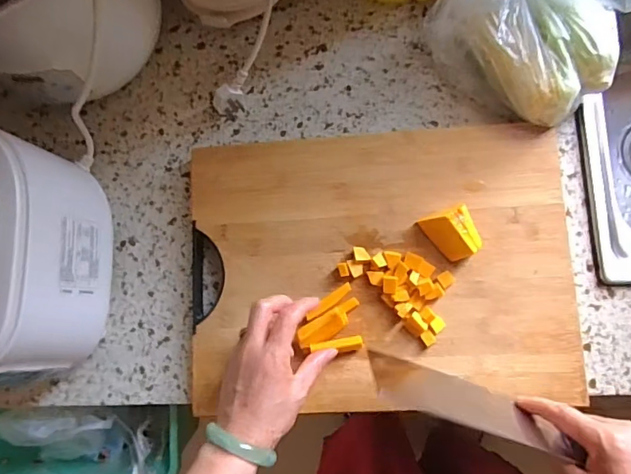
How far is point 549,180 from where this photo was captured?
1.643 ft

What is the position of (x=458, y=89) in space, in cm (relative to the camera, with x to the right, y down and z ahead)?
(16.4, -16.8, 55.1)

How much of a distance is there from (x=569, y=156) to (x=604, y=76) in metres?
0.087

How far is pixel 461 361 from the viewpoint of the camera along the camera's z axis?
484 millimetres

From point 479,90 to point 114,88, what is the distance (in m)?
0.423

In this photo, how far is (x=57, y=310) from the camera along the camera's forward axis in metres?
0.449

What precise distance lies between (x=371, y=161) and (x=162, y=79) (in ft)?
0.923

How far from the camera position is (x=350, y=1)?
1.905 ft

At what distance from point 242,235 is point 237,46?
0.238 meters

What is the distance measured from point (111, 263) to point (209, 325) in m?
0.134

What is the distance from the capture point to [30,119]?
23.77 inches

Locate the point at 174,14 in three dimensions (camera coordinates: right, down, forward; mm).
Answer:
(-177, -277, 601)

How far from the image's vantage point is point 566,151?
53.2cm

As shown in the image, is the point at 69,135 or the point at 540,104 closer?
the point at 540,104

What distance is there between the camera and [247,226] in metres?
0.526

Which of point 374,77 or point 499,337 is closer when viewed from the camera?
point 499,337

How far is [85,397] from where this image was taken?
0.540 metres

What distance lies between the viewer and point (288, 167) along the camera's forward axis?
1.767 ft

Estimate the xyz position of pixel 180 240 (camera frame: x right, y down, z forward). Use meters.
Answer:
(-0.156, 0.004, 0.557)

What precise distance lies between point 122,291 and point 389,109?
0.373 m
